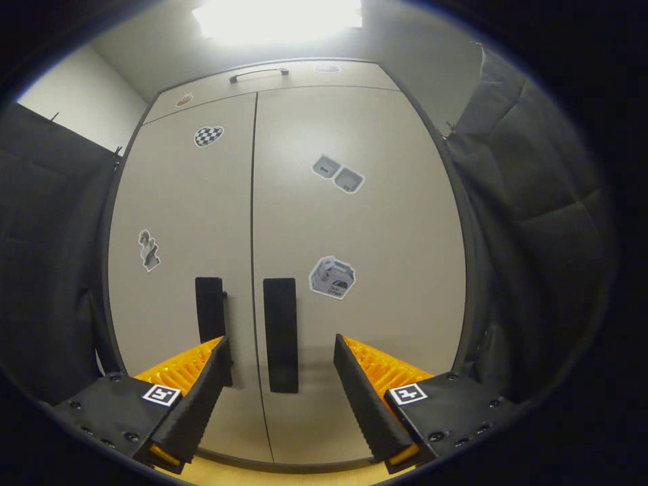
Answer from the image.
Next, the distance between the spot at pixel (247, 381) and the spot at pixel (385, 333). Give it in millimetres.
175 mm or so.
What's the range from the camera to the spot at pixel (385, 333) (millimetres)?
Looks like 215 mm.
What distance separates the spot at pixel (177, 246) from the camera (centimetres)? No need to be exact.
Depth: 22 cm.
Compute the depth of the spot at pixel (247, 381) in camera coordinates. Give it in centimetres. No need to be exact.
About 20 cm from the camera.
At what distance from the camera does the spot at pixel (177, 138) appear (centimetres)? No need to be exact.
It's roughly 25 cm from the lens.
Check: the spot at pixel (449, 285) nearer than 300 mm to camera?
Yes.
